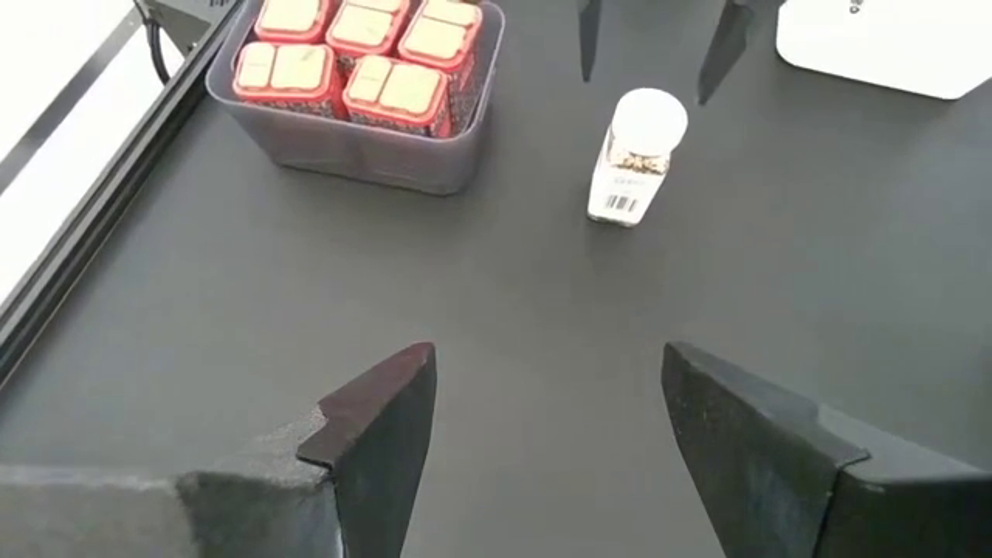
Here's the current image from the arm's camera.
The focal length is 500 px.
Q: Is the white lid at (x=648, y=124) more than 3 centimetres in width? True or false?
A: True
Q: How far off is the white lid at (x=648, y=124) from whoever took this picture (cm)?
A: 31.3
